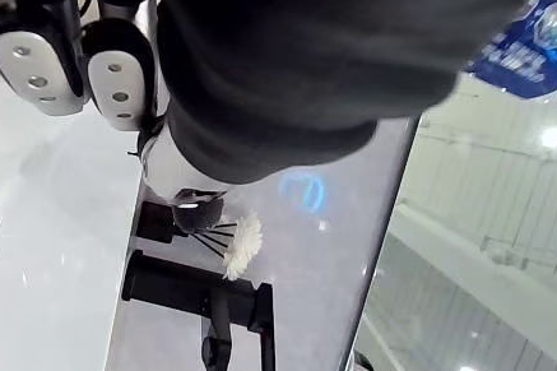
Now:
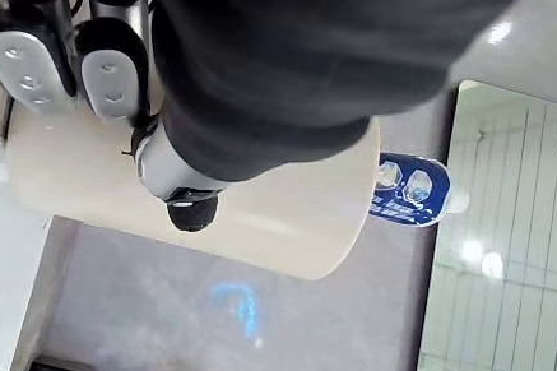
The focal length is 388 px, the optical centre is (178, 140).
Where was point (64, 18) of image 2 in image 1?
on the gripper
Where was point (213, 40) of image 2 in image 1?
on the gripper
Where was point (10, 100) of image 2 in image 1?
hidden
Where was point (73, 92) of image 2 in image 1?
on the gripper
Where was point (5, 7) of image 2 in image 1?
on the gripper
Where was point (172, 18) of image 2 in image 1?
on the gripper
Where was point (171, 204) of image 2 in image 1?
on the gripper
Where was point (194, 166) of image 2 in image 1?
on the gripper
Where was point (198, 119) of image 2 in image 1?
on the gripper
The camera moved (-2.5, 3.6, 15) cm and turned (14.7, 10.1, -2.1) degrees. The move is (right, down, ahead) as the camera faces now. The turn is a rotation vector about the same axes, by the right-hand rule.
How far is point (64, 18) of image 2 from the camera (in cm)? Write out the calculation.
Match in image 1: it moves with the camera, so can't triangulate
Estimated depth: about 10.0 cm
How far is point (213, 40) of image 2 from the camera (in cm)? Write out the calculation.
Match in image 1: it moves with the camera, so can't triangulate
Estimated depth: about 6.2 cm
